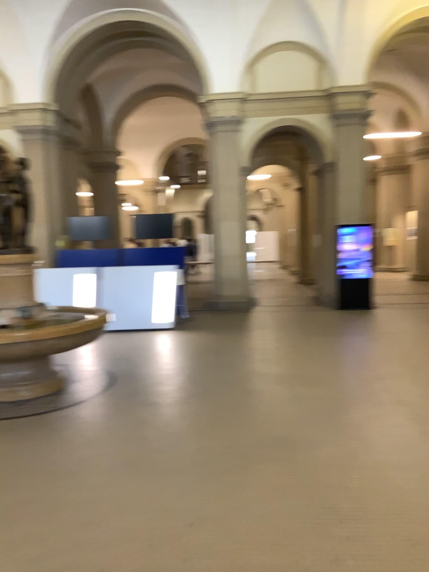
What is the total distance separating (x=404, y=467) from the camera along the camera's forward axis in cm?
326

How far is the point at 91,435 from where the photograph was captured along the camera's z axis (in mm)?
3912

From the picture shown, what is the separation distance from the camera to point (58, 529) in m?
2.66

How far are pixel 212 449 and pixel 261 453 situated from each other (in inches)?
14.6

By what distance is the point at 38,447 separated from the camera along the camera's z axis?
12.3ft

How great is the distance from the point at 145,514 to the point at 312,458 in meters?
1.27

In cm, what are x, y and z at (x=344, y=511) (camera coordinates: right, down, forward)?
(75, 133, 274)

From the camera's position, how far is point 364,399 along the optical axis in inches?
179

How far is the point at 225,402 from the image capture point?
4605mm

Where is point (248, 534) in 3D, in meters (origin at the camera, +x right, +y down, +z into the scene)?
(0.18, 1.37, 2.57)

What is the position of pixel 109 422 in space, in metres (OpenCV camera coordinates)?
(-0.91, 1.25, 4.18)

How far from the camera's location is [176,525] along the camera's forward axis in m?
2.67

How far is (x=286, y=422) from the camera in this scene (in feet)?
13.4

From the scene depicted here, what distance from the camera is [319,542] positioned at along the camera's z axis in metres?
2.47
